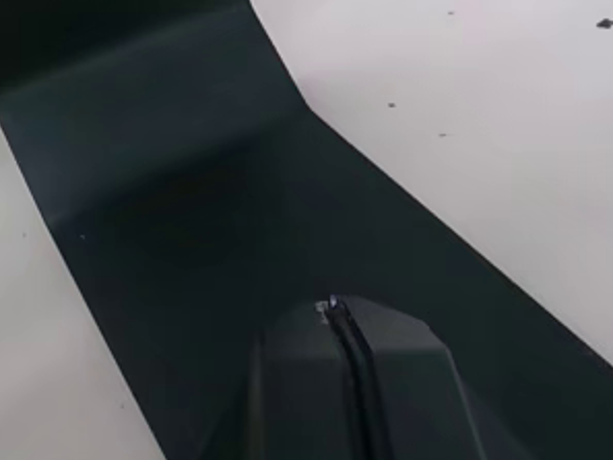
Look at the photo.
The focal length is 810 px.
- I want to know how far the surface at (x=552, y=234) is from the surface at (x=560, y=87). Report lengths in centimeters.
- The segment joining the surface at (x=552, y=234) and the surface at (x=560, y=87) has a length of 4.0 centimeters.
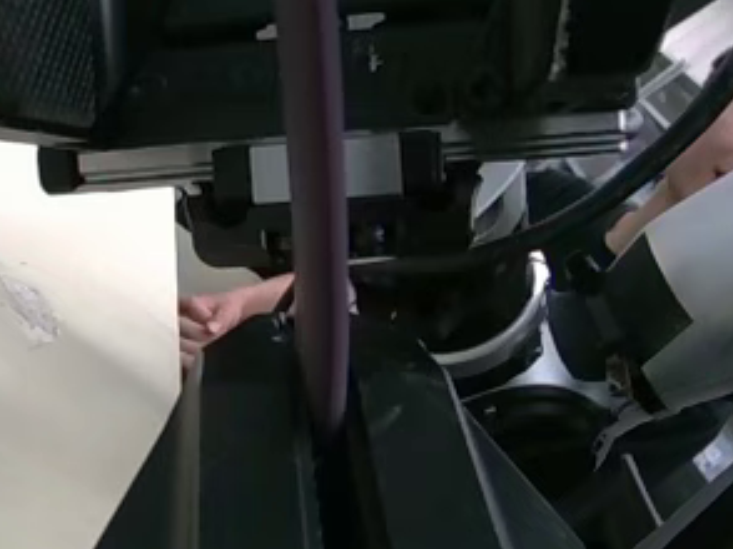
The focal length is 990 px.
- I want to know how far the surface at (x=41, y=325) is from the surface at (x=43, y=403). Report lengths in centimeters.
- The segment joining the surface at (x=41, y=325) and the surface at (x=43, y=403) has a length of 3.1 centimeters.
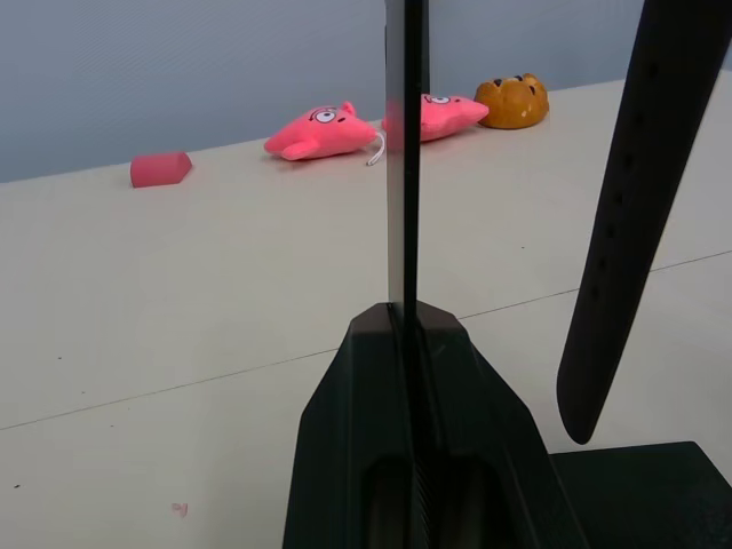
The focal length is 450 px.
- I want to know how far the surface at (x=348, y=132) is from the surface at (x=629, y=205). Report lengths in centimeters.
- The segment joining the surface at (x=348, y=132) and the surface at (x=629, y=205) has a length of 42.0 centimeters.
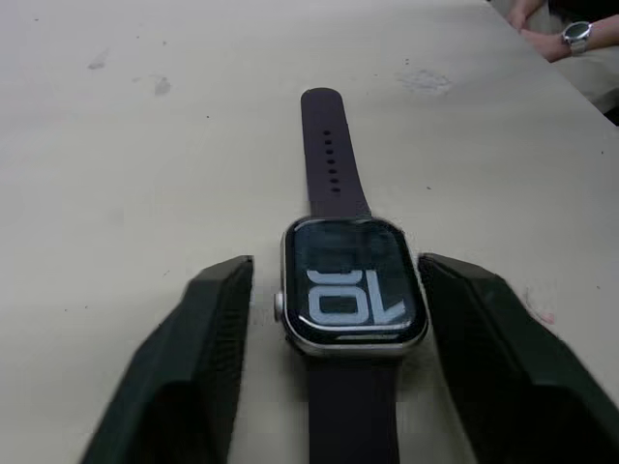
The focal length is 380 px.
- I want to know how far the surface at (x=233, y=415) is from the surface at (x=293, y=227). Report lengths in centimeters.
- The segment joining the surface at (x=233, y=415) and the surface at (x=293, y=227) has a length of 4.8 centimeters.
